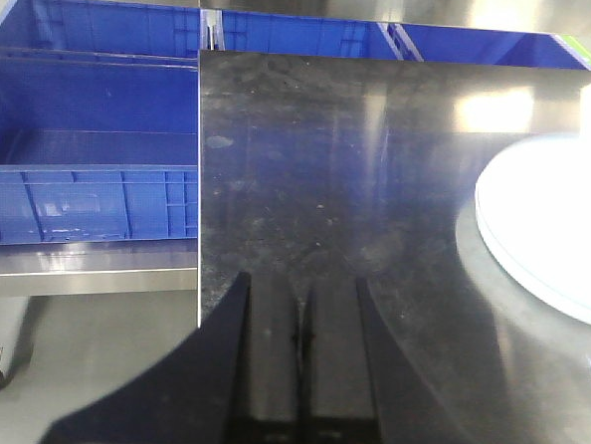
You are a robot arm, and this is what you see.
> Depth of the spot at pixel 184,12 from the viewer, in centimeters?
It's 126.8 cm away.
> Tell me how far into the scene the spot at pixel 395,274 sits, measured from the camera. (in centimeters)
I'd estimate 34.6 cm.
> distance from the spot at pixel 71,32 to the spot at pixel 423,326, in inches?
Estimated: 53.3 in.
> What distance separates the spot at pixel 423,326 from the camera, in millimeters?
The depth is 319 mm.
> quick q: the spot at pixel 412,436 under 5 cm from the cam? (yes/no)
No.
